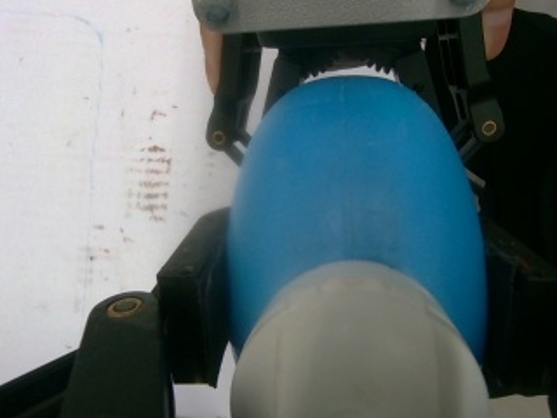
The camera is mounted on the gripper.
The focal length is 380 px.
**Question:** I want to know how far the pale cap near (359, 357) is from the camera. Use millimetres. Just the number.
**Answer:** 47

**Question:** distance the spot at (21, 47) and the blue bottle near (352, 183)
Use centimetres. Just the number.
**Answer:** 43.9

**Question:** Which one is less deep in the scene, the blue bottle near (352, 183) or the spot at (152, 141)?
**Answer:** blue bottle near (352, 183)

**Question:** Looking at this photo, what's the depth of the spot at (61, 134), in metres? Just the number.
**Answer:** 0.379

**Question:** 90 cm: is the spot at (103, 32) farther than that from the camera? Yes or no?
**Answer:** No.

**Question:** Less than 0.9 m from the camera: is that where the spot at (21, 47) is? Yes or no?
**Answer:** Yes.

